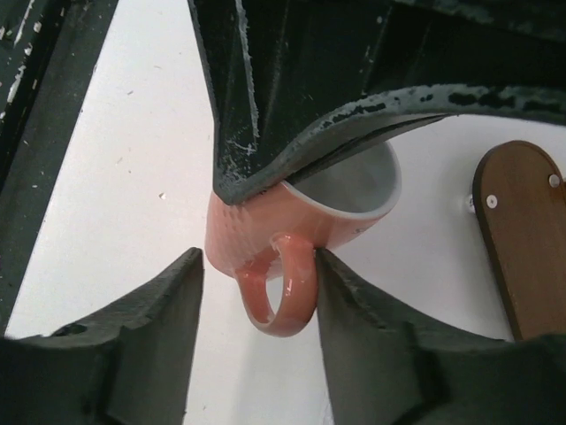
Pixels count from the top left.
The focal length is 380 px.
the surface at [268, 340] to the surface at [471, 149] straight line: 256 mm
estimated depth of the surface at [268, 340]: 284 mm
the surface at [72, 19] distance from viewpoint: 261 mm
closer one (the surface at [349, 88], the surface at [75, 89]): the surface at [349, 88]
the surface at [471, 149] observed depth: 365 mm
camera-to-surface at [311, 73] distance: 86 mm
